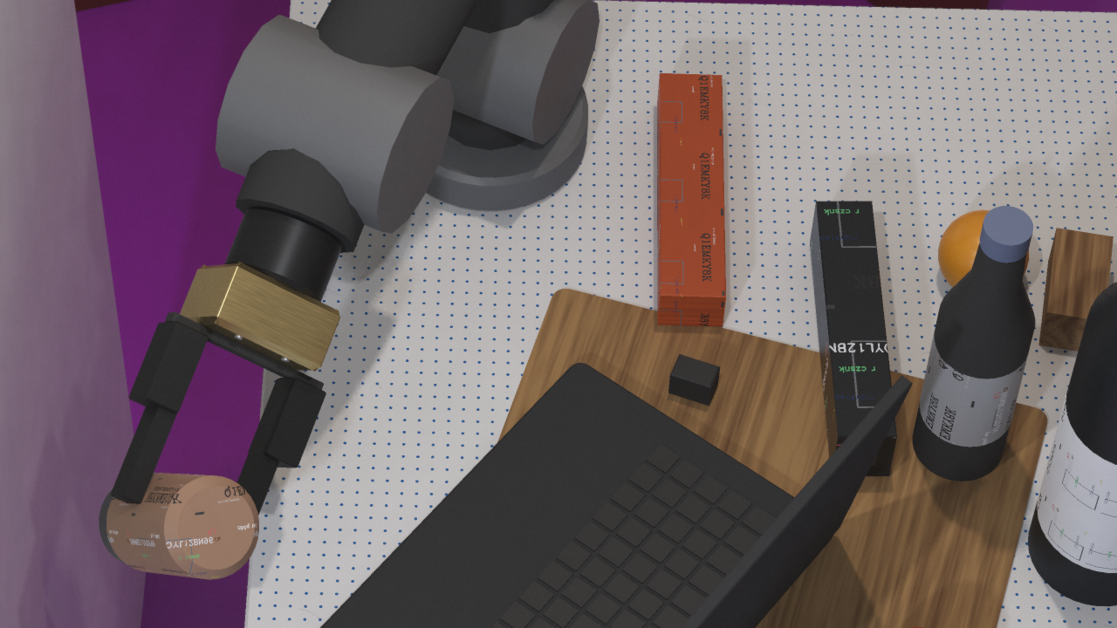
(1) i need the depth for the block at (694, 379)
(A) 1.29 m
(B) 2.09 m
(C) 0.79 m
(D) 0.49 m
Solution: B
(2) Where along the depth axis is the point at (1032, 284), counting from the camera?
(A) 1.14 m
(B) 7.85 m
(C) 4.13 m
(D) 2.17 m
Solution: D
(3) does the box at (690, 201) sit further than 0.92 m away from the lens
(A) Yes
(B) No
Solution: A
